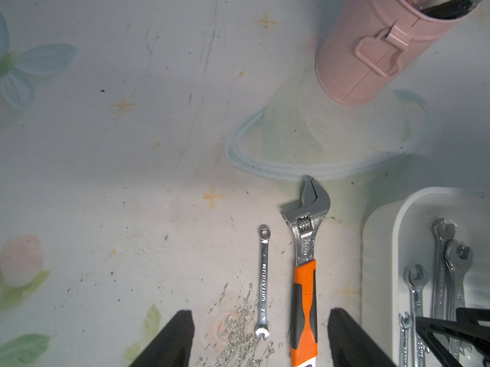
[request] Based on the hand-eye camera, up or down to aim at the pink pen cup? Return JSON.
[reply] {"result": "up"}
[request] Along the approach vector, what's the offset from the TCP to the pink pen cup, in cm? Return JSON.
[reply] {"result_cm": 14.6}
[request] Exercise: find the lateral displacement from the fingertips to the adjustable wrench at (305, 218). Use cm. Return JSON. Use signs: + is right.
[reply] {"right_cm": 4.9}
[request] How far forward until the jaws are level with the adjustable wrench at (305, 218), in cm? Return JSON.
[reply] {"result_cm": 13.3}
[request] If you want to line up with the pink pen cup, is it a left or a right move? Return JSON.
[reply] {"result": "right"}
